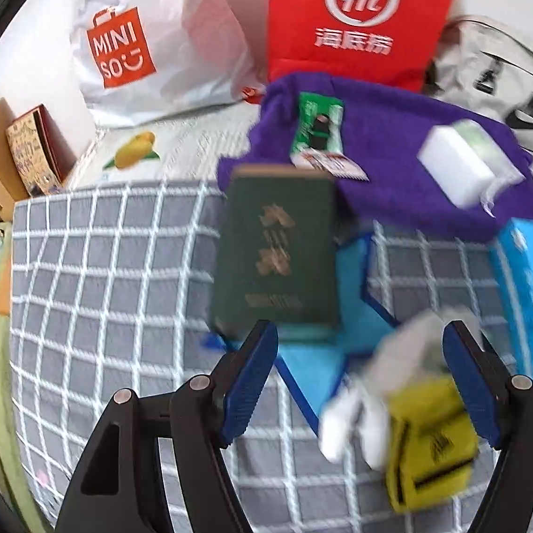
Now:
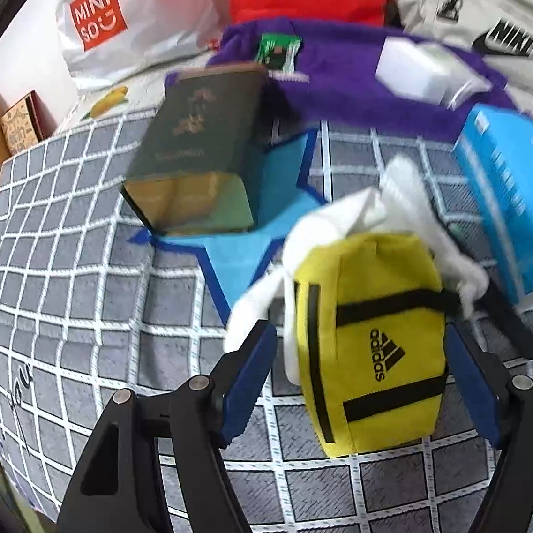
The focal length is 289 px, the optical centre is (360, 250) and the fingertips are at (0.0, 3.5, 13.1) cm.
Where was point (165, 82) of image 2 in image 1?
[218, 167]
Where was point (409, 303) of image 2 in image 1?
[458, 411]
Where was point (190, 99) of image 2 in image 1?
[263, 219]
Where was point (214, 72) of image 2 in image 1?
[280, 175]
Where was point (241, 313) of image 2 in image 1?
[331, 425]
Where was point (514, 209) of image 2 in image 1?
out of view
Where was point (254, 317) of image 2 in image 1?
[343, 428]
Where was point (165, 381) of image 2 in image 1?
[263, 477]
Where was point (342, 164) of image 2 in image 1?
[398, 275]
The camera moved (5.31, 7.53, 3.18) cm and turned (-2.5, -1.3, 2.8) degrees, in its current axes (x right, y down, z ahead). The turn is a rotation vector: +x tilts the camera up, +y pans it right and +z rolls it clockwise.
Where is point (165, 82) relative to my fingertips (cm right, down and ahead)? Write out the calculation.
In image 1: (218, 167)
Lens distortion: too large to triangulate
Estimated depth ~ 17.2 cm
Right of the camera ~ -16.6 cm
Down from the camera ~ -14.3 cm
From the fingertips = (right, down, depth) - fingertips = (-16.6, -14.3, 17.2) - (0.0, 3.5, 13.1) = (-16.6, -17.8, 4.1) cm
Would closing now pinch that exact spot? no
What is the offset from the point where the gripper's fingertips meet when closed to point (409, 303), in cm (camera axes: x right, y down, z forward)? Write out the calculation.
In image 1: (458, 411)
Lens distortion: too large to triangulate
Estimated depth ~ 13.7 cm
Right of the camera = (x - centre x) * depth / focal length = (409 - 360) * 13.7 / 289 = 2.3 cm
Down from the camera = (y - centre y) * depth / focal length = (303 - 250) * 13.7 / 289 = 2.5 cm
From the fingertips = (right, down, depth) - fingertips = (2.3, 2.5, 13.7) - (0.0, 3.5, 13.1) = (2.3, -1.0, 0.6) cm
Would closing now pinch that exact spot? maybe
